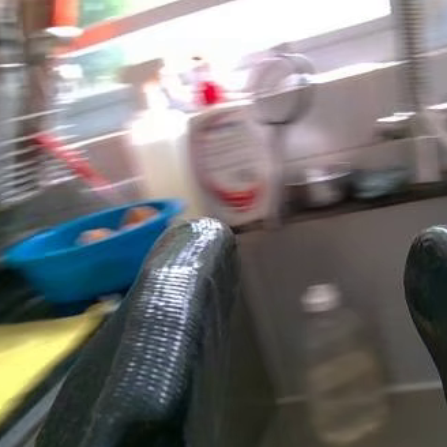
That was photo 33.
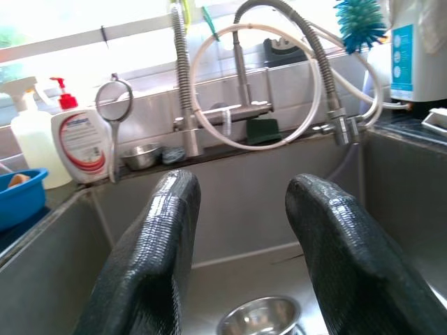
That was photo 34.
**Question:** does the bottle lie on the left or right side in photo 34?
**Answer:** left

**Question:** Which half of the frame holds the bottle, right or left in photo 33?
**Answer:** right

